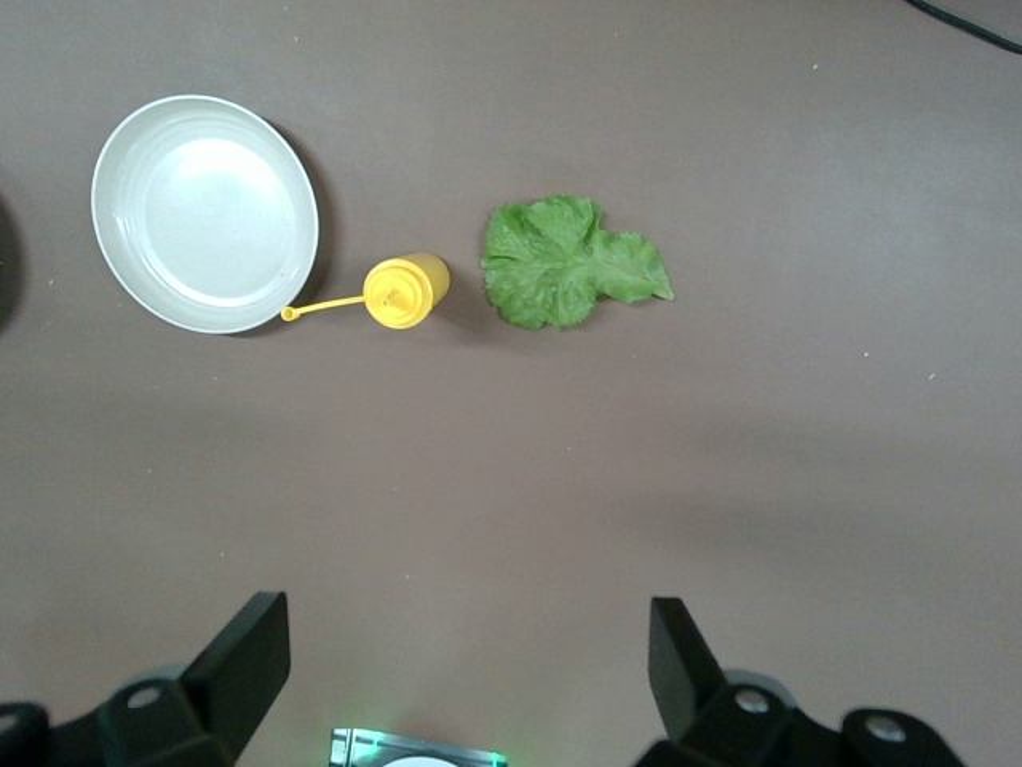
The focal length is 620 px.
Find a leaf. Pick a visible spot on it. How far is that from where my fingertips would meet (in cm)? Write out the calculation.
Where the fingertips would meet: at (474, 611), depth ~ 16.4 cm
Leaf: at (551, 262), depth ~ 54.1 cm
Ahead = object depth - fingertip depth = 54.1 - 16.4 = 37.7 cm
Right of the fingertips ~ 4.3 cm
Down from the fingertips ~ -16.8 cm
Total distance = sqrt(ahead**2 + right**2 + down**2) = sqrt(37.7**2 + 4.3**2 + (-16.8)**2) = 41.5 cm
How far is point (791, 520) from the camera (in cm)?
60.1
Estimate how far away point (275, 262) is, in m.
0.55
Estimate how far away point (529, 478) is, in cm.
60.2
